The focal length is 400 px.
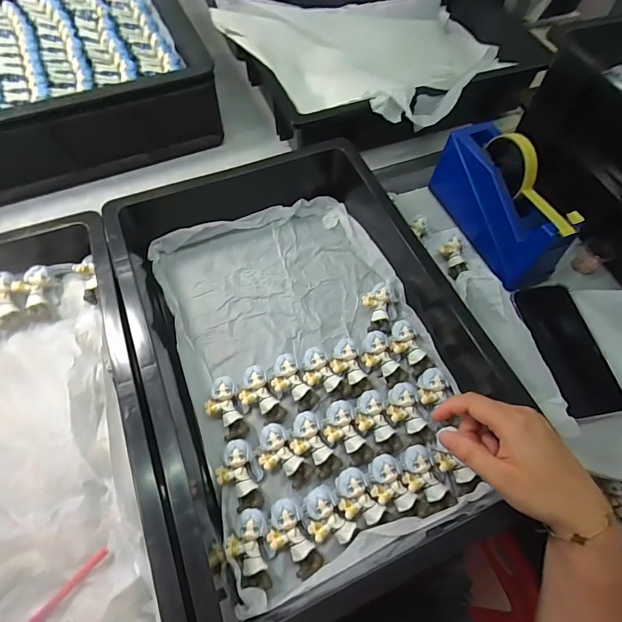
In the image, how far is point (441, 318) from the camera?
17.99 inches

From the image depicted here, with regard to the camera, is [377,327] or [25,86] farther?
[25,86]

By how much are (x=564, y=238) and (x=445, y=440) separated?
10.82 inches

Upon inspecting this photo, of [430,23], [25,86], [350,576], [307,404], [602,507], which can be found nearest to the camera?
[602,507]

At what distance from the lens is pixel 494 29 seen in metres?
0.659

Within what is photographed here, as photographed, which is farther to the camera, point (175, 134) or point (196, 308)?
point (175, 134)

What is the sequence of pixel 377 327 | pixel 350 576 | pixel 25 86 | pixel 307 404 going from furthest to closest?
pixel 25 86
pixel 377 327
pixel 307 404
pixel 350 576

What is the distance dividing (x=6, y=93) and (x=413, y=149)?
1.904ft

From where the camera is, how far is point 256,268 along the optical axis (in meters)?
0.508

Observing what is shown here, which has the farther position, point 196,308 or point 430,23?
point 430,23

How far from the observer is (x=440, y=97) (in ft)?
1.837

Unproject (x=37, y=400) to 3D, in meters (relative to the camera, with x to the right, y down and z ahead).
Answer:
(-0.257, 0.084, 0.372)

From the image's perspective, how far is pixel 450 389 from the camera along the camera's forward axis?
0.420 meters

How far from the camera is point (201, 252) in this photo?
520mm

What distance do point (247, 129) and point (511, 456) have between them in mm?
591

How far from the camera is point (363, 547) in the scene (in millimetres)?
342

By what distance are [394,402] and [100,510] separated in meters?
0.289

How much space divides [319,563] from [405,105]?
544 millimetres

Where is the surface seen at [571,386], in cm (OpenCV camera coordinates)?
(38.4, 11.2, 58.5)

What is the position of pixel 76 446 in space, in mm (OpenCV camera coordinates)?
(-208, 120, 351)

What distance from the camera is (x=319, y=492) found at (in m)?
0.361

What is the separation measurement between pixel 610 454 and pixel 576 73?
44.0 cm

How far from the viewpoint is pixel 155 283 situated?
0.485m
